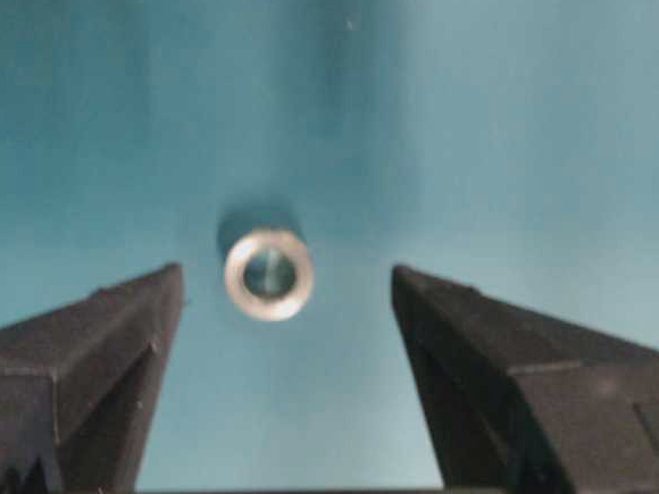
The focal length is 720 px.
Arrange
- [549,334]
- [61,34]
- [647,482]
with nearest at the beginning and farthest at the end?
[647,482] < [549,334] < [61,34]

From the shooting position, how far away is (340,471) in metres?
0.201

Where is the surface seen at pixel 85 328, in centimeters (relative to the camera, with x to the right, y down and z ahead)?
(-3.3, 1.1, 9.9)

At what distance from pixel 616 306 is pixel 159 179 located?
4.98 inches

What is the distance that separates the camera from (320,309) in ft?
0.635

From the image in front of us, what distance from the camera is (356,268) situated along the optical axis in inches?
7.58

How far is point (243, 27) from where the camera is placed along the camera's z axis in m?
0.183

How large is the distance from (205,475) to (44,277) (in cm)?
6.9

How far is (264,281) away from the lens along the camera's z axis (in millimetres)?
193

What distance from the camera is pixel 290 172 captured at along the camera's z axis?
0.616ft

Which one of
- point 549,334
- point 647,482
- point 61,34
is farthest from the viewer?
point 61,34

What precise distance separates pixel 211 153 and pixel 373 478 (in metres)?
0.099

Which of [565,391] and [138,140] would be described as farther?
[138,140]

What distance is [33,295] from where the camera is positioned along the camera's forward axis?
0.188 metres

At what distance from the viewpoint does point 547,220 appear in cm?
19.3

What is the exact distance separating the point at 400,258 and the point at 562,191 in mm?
46

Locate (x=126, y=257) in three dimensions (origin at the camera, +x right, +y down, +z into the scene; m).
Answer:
(-0.053, 0.003, 0.188)

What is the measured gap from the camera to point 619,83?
0.622 ft

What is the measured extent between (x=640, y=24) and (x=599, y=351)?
130mm

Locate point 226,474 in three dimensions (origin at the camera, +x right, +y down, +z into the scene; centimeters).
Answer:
(-2.8, 6.3, 19.9)

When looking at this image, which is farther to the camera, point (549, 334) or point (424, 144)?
point (424, 144)

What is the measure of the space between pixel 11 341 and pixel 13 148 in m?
0.107
